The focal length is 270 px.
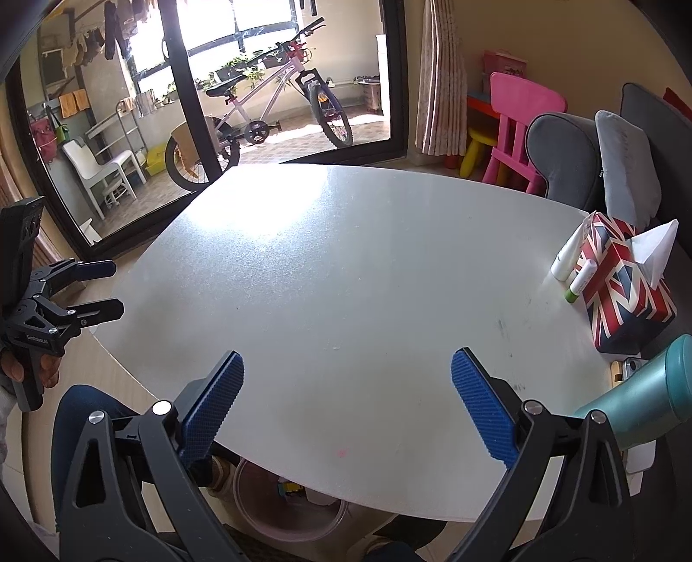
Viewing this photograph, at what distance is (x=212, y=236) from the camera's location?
43.0 cm

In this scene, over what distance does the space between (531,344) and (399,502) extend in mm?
215

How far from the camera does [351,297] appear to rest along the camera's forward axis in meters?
0.312

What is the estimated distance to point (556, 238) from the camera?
1.123 feet

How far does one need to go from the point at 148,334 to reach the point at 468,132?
152.1 centimetres

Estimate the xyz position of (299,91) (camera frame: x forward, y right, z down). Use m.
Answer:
(1.344, -0.291, -1.186)

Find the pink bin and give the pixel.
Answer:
(260,515)

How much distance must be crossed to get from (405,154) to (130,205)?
229.9 cm

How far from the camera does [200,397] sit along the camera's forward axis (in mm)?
76

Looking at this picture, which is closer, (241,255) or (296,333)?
(296,333)

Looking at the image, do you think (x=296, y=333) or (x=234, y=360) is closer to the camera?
(x=234, y=360)

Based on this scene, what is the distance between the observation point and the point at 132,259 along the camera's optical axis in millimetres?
1191

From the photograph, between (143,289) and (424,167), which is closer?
(143,289)

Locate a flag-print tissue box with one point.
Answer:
(623, 281)

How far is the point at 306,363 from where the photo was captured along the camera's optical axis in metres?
0.263

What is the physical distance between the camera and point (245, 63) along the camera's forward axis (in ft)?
5.847

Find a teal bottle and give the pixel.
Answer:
[645, 402]

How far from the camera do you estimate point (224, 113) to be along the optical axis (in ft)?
4.092

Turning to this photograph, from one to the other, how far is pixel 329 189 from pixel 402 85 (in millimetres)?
1190

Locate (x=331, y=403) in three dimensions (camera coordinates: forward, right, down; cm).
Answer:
(23.3, -1.4, 11.7)
